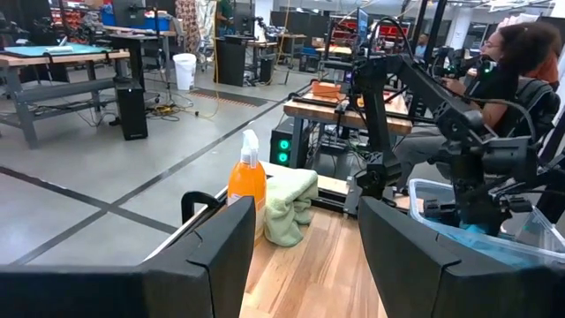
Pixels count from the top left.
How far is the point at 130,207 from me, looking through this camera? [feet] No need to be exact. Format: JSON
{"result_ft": 7}
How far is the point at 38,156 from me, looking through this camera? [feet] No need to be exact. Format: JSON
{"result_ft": 9}
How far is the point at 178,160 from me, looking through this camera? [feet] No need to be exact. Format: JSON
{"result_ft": 10}
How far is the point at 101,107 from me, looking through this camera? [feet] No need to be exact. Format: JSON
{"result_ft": 12}
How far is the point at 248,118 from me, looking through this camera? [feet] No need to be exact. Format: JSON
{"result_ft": 14}
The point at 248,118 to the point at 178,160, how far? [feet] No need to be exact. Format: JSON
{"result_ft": 5}
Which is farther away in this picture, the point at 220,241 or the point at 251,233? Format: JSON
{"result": "point at 251,233"}
